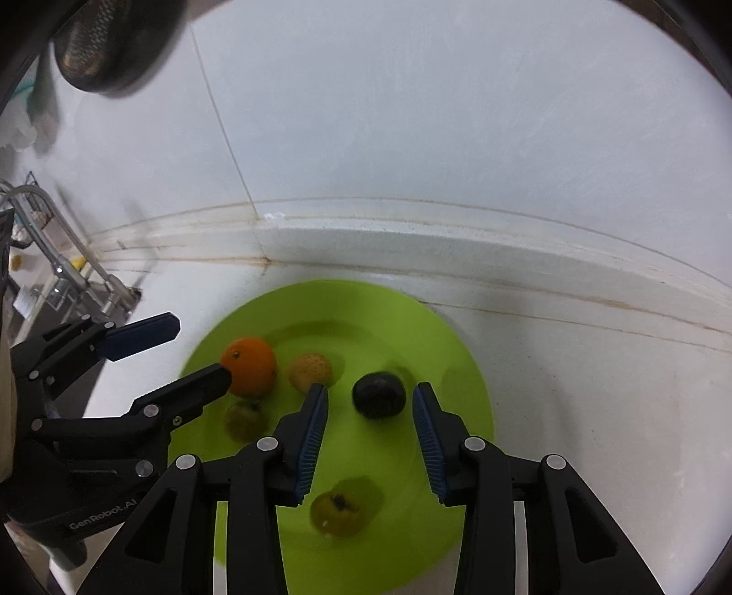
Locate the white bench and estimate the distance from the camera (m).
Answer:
[594, 412], 0.145 m

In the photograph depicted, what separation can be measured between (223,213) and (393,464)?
26.8cm

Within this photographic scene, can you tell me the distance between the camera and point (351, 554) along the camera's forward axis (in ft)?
0.365

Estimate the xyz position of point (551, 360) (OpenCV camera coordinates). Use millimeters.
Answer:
(134, 34, 175)

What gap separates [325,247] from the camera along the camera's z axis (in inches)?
9.37

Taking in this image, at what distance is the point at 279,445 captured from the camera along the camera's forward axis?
75 millimetres

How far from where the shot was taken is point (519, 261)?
19.5cm

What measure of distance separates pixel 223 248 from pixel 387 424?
0.243 m

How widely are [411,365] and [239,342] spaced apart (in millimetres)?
113

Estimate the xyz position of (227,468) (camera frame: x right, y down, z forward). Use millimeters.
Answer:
(-42, 46, 67)

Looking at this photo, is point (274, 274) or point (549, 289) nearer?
point (549, 289)

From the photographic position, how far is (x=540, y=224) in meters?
0.177

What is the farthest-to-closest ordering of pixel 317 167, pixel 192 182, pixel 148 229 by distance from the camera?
pixel 148 229
pixel 192 182
pixel 317 167

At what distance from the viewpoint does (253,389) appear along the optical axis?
166mm

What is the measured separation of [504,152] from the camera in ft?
0.473

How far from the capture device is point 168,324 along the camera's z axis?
5.52 inches

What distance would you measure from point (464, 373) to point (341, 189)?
0.521 feet

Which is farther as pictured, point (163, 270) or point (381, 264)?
point (163, 270)
